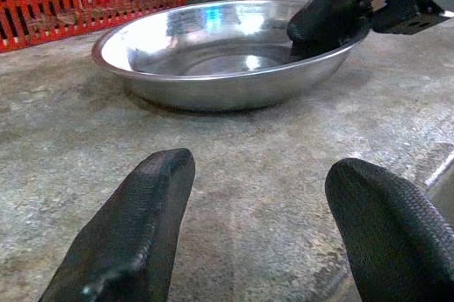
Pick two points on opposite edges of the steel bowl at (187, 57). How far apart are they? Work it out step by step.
True size ~ 13.3 cm
Opposite edges: (98, 64), (352, 47)
Apparent size = sqrt((352 - 98)**2 + (64 - 47)**2) = 255 px
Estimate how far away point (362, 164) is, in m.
0.098
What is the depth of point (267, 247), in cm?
11.1
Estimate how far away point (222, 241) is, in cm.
11.4
